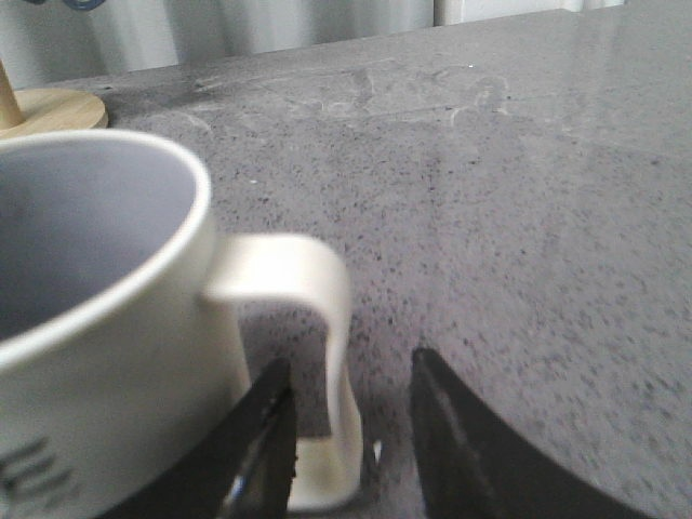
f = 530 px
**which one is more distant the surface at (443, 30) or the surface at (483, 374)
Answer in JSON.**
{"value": "surface at (443, 30)"}

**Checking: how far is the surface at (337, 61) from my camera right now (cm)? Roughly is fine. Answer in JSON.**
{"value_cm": 48}

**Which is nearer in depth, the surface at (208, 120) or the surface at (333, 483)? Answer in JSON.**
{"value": "surface at (333, 483)"}

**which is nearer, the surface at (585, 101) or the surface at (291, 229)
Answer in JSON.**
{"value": "surface at (291, 229)"}

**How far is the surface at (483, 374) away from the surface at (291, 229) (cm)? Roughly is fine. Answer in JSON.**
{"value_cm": 12}

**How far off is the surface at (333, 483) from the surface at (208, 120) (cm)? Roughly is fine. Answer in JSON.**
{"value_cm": 30}

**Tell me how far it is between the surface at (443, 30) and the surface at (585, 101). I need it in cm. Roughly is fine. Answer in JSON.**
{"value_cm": 21}

